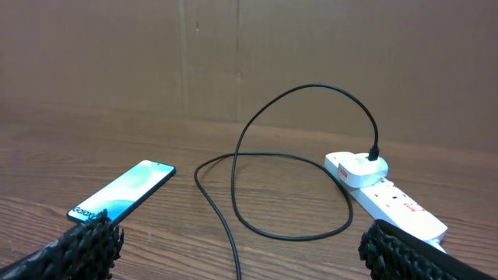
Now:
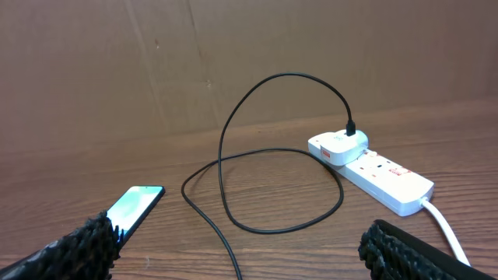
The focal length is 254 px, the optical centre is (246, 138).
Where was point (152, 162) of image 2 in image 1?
[167, 140]
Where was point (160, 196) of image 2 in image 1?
[170, 176]
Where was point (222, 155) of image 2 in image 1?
[239, 150]
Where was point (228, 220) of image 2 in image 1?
[233, 215]
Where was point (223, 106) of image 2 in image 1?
[247, 102]
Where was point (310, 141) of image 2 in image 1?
[327, 156]
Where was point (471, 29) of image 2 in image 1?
out of view
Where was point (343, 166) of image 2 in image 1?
[357, 189]
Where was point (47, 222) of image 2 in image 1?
[56, 175]
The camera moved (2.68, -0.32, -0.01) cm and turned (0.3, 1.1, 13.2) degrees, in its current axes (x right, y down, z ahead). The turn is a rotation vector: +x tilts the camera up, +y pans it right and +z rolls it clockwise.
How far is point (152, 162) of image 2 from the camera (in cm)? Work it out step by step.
In image 1: (167, 140)
Lens distortion: small
Corrected for the turn = (167, 140) rotated by (-0.3, -1.1, -13.2) degrees = (164, 160)
Shift in x = 164 - 152 = 12 px
Pixels from centre = 164 - 246 = -82 px
Depth = (focal length * move right - pixels from centre * move ahead) / shift = (254 * 2.68 - (-82) * (-0.01)) / 12 = (680.72 - 0.82) / 12 = 679.9 / 12 = 56.7 cm
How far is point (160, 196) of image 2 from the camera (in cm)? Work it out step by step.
In image 1: (170, 176)
Lens distortion: small
Corrected for the turn = (170, 176) rotated by (-0.3, -1.1, -13.2) degrees = (176, 195)
Shift in x = 176 - 160 = 16 px
Pixels from centre = 176 - 246 = -70 px
Depth = (focal length * move right - pixels from centre * move ahead) / shift = (254 * 2.68 - (-70) * (-0.01)) / 16 = (680.72 - 0.7) / 16 = 680.02 / 16 = 42.5 cm
